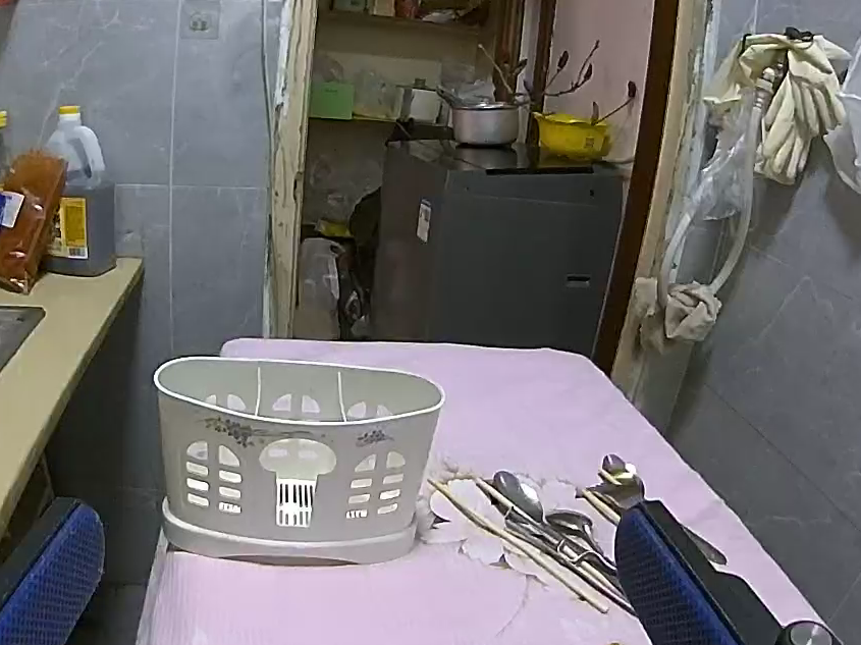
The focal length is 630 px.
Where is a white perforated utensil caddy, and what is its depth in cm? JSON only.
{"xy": [287, 461], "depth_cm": 38.5}
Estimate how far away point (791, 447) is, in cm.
87.9
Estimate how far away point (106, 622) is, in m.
1.124
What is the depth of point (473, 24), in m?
2.132
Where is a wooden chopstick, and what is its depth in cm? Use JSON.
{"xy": [564, 576], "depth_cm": 41.9}
